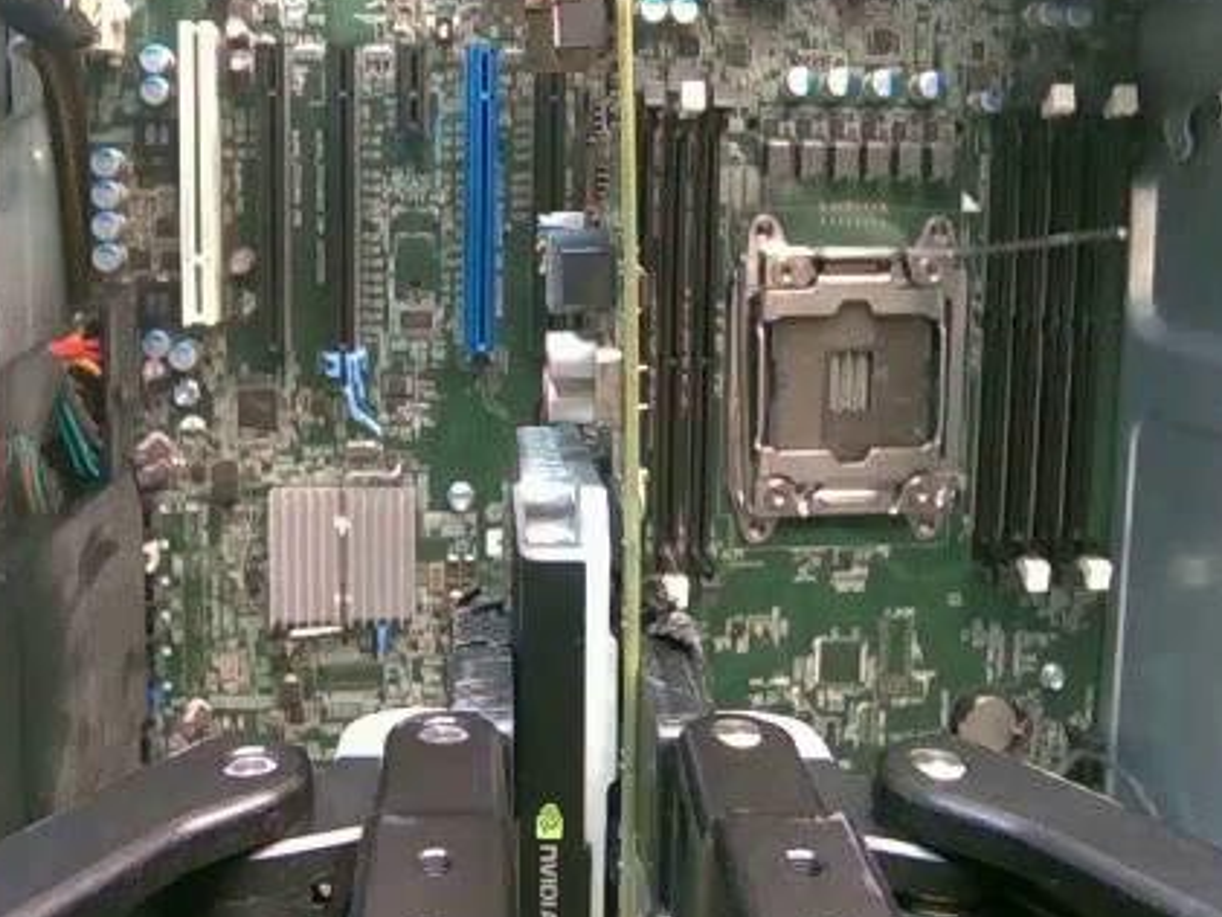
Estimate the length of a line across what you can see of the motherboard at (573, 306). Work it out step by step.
True size: about 30.6 cm
Opposite edges: (134, 306), (1116, 306)
Apparent size = 1116 - 134 = 982 px
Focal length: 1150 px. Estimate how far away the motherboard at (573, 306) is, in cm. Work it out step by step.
Depth = focal length * true size / apparent size = 1150 * 30.6 / 982 = 35.8 cm
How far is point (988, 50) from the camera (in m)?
0.354
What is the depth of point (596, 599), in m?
0.123
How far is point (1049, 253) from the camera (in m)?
0.360
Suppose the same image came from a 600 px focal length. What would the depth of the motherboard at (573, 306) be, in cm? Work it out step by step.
Depth = focal length * true size / apparent size = 600 * 30.6 / 982 = 18.7 cm
